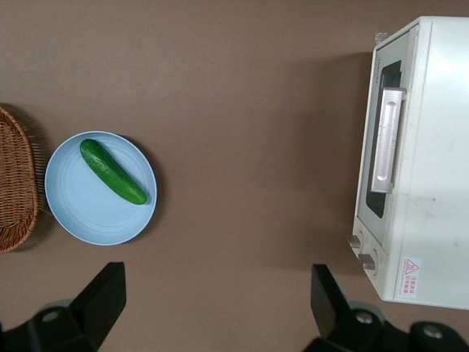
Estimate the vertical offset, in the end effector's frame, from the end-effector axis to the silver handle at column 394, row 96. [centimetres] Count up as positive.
9.7
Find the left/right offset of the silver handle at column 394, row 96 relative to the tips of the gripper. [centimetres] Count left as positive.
-19.4
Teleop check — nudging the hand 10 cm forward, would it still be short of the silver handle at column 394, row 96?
Yes
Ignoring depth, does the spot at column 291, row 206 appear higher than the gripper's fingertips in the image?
Yes
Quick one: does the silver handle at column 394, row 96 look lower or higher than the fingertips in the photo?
Higher
